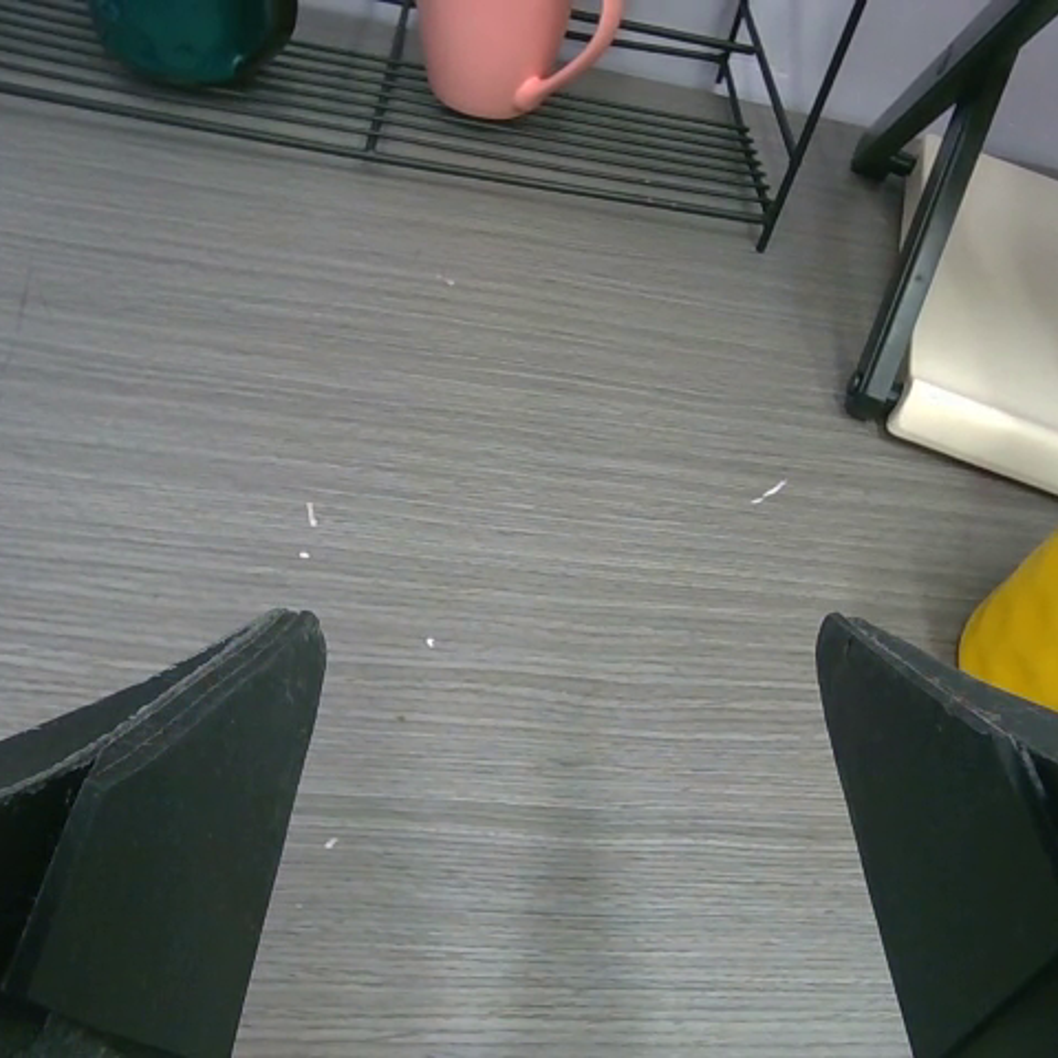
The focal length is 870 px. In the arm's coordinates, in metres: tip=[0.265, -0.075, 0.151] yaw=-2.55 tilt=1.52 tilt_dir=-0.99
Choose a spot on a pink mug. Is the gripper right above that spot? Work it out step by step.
Pink mug: pixel (490, 49)
Where the gripper would land: (480, 865)
Gap right in the image ≈ -0.028 m
Gap up in the image ≈ 0.378 m
Image right, in the arm's axes = (cos(yaw), sin(yaw)) = (cos(-2.55), sin(-2.55)) = (-0.830, -0.558)
Image up, in the arm's axes = (-sin(yaw), cos(yaw)) = (0.558, -0.830)
Move = gap right × image right + gap up × image up = -0.028 × (-0.830, -0.558) + 0.378 × (0.558, -0.830) = (0.234, -0.298) m
New position = tip + move = (0.265, -0.075) + (0.234, -0.298) = (0.499, -0.373) m
Length of the move = √(0.234² + (-0.298)²) = 0.379 m
Lined up (within 0.02 m)? 0.379 ≥ 0.02, so no
